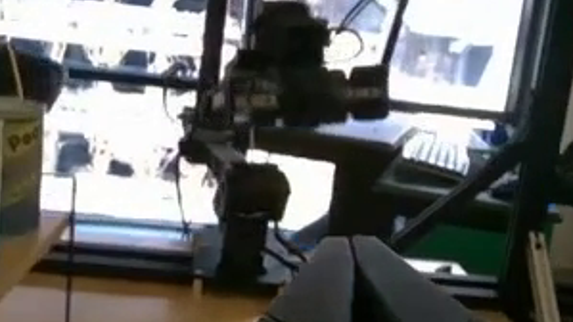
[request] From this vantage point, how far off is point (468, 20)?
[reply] 3.593 metres
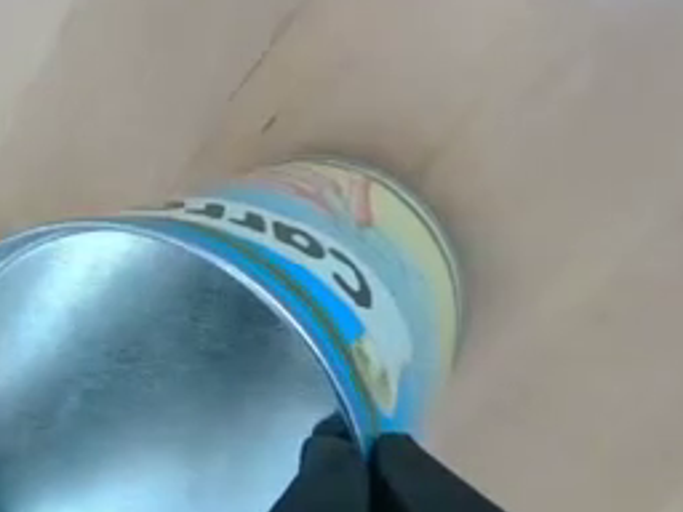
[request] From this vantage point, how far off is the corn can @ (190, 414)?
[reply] 0.118 metres
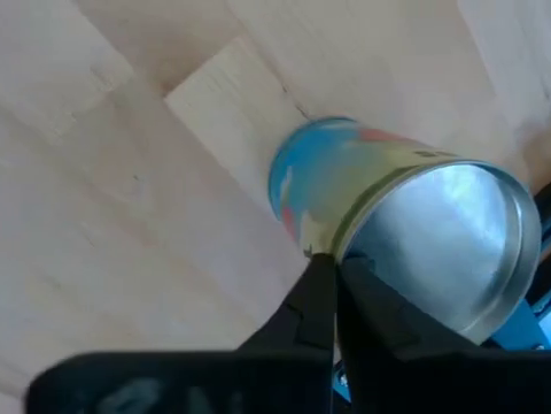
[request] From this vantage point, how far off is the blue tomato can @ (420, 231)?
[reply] 0.118 metres
